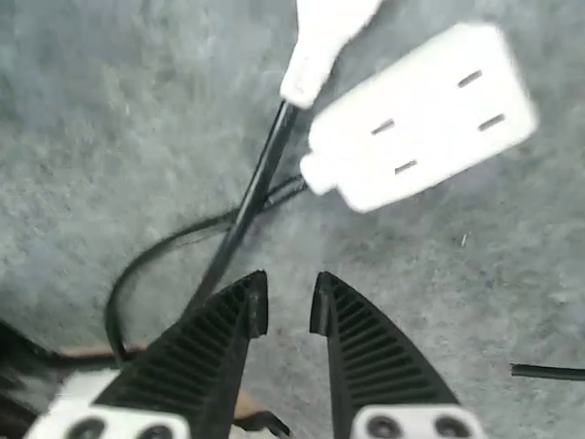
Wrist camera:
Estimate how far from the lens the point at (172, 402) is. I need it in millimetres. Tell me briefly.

Approximately 79mm.

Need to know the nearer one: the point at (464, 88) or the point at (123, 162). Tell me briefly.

It's the point at (464, 88).

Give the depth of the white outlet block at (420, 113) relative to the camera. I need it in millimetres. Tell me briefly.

Looks like 97mm.

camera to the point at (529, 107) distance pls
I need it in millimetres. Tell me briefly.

Somewhere near 97mm.

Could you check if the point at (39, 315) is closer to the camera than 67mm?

nope

